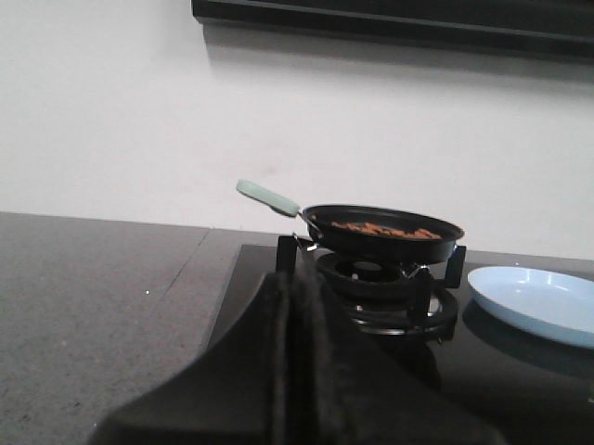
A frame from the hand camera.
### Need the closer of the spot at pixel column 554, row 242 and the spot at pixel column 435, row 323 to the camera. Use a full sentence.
From the camera's viewpoint, the closer of the spot at pixel column 554, row 242 and the spot at pixel column 435, row 323 is the spot at pixel column 435, row 323.

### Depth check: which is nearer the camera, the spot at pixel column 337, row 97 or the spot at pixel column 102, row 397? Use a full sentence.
Of the spot at pixel column 337, row 97 and the spot at pixel column 102, row 397, the one in front from the camera's view is the spot at pixel column 102, row 397.

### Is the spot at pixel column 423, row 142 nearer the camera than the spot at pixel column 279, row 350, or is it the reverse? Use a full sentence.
Out of the spot at pixel column 423, row 142 and the spot at pixel column 279, row 350, closest to the camera is the spot at pixel column 279, row 350.

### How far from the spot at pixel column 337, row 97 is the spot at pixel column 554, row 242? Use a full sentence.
The vector from the spot at pixel column 554, row 242 to the spot at pixel column 337, row 97 has a length of 0.44 m.

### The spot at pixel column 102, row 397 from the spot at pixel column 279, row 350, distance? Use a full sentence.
Going straight from the spot at pixel column 102, row 397 to the spot at pixel column 279, row 350 covers 0.26 m.

